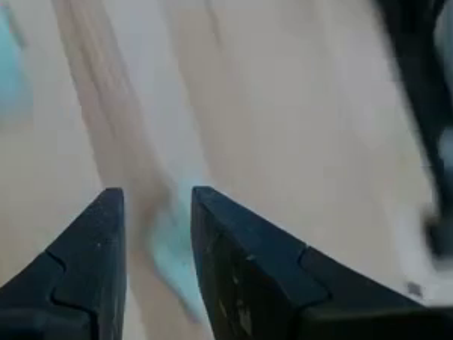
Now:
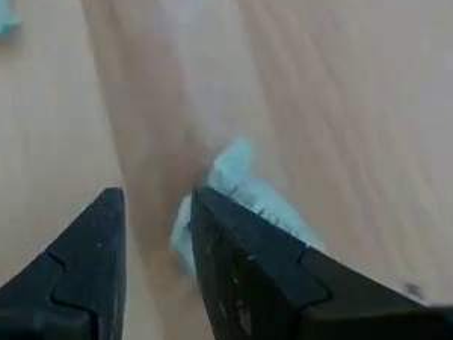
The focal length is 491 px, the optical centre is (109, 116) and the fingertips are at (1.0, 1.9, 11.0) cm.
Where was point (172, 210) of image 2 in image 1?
[147, 237]
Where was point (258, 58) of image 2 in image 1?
[195, 114]
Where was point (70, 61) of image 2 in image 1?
[62, 113]
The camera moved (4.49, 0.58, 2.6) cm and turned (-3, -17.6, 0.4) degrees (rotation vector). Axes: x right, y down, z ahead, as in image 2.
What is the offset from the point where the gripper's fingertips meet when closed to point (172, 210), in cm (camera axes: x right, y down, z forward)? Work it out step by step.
Same point in image 1: (147, 237)
Lens distortion: small
Corrected for the turn = (147, 237) rotated by (3, 17.6, -0.4) degrees = (307, 217)
Parallax in x = 307 − 172 = 135 px
Pixels from centre = 307 − 109 = 198 px
Depth = (focal length × move right − pixels from centre × move ahead) ÷ parallax = (491 × 4.49 − 198 × 2.6) ÷ 135 = (2204.59 − 514.8) ÷ 135 = 1689.79 ÷ 135 = 12.5 cm
Right of the camera = (x − centre x) × depth ÷ focal length = (172 − 109) × 12.5 ÷ 491 = 1.6 cm
Down from the camera = (y − centre y) × depth ÷ focal length = (210 − 116) × 12.5 ÷ 491 = 2.4 cm
From the fingertips = (right, down, depth) − fingertips = (1.6, 2.4, 12.5) − (1.0, 1.9, 11.0) = (0.6, 0.5, 1.5) cm
Between the fingers? maybe
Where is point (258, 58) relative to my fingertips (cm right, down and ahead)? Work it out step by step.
Same point in image 1: (195, 114)
Lens distortion: small
Corrected for the turn = (195, 114) rotated by (3, 17.6, -0.4) degrees = (365, 85)
Parallax in x = 365 − 258 = 107 px
Pixels from centre = 365 − 109 = 256 px
Depth = (focal length × move right − pixels from centre × move ahead) ÷ parallax = (491 × 4.49 − 256 × 2.6) ÷ 107 = (2204.59 − 665.6) ÷ 107 = 1538.99 ÷ 107 = 14.4 cm
Right of the camera = (x − centre x) × depth ÷ focal length = (258 − 109) × 14.4 ÷ 491 = 4.4 cm
Down from the camera = (y − centre y) × depth ÷ focal length = (58 − 116) × 14.4 ÷ 491 = -1.7 cm
From the fingertips = (right, down, depth) − fingertips = (4.4, -1.7, 14.4) − (1.0, 1.9, 11.0) = (3.4, -3.6, 3.4) cm
Between the fingers? no
